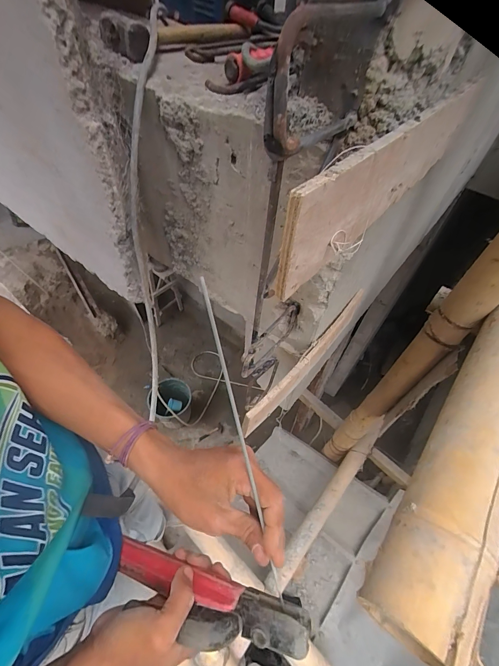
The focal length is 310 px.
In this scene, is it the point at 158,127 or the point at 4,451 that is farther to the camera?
the point at 158,127

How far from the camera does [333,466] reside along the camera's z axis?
153.5cm

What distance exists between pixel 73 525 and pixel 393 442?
55.81 inches

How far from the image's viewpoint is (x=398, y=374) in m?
0.885

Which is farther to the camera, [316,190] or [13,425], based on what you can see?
[13,425]

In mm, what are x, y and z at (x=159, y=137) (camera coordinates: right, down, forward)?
(-145, -314, 496)

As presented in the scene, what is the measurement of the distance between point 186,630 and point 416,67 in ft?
1.900

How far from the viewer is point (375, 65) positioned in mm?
299

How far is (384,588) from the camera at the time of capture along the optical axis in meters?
0.330

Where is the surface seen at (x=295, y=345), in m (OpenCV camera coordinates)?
(0.094, 0.025, 0.632)

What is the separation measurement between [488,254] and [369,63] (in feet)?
1.351

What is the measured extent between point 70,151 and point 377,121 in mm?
434

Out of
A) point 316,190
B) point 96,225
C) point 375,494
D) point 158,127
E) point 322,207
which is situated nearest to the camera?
point 316,190

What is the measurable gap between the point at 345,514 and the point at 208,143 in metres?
1.450

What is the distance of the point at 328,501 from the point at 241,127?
1.330m

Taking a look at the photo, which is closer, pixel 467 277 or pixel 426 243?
pixel 467 277

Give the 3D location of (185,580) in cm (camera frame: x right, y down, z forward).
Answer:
(-5.9, 23.1, 28.8)

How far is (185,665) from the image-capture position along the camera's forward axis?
0.937m

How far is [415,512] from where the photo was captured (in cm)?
37.5

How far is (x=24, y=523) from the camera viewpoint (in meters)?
0.248

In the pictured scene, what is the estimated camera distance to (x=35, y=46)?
37.3 centimetres

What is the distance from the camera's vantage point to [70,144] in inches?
17.79

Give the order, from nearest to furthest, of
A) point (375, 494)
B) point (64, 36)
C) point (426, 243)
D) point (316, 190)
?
point (316, 190) → point (64, 36) → point (375, 494) → point (426, 243)
